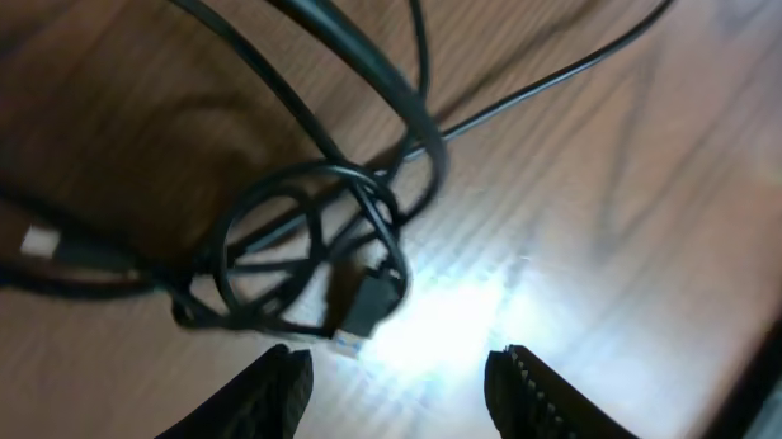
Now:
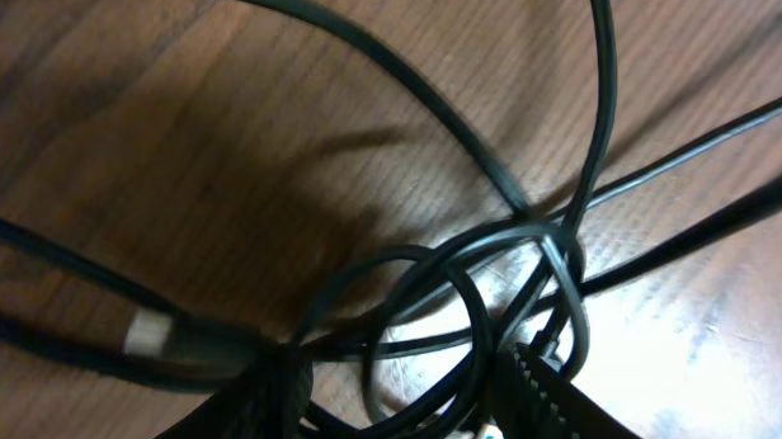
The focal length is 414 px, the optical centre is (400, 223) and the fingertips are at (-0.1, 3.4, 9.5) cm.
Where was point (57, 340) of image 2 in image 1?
out of view
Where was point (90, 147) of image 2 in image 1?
out of view
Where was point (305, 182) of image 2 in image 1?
[184, 128]
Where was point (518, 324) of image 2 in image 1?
[355, 246]
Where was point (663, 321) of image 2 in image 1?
[487, 252]
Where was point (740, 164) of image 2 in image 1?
[539, 129]
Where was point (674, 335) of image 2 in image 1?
[496, 263]
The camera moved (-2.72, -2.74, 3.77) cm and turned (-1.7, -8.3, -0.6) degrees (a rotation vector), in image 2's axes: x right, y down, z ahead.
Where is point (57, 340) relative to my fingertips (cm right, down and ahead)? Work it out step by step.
Match in image 1: out of view, so can't triangulate
Estimated depth ≈ 11.1 cm
Right of the camera = (x - centre x) · depth / focal length = (57 - 400) · 11.1 / 414 = -9.2 cm
Down from the camera = (y - centre y) · depth / focal length = (340 - 223) · 11.1 / 414 = 3.1 cm
Offset = (right, down, depth) - fingertips = (-9.2, 3.1, 11.1) - (-0.1, 3.4, 9.5) = (-9.1, -0.3, 1.6) cm
If I closed now, would that point be between the fingertips? no
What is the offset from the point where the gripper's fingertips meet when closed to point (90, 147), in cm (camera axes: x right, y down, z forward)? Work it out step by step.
Match in image 1: out of view, so can't triangulate
Estimated depth ≈ 10.5 cm
Right of the camera ≈ -8.0 cm
Down from the camera ≈ -2.0 cm
Offset = (right, down, depth) - fingertips = (-8.0, -2.0, 10.5) - (-0.1, 3.4, 9.5) = (-7.9, -5.4, 1.0) cm
If I closed now, would that point be between the fingertips? no
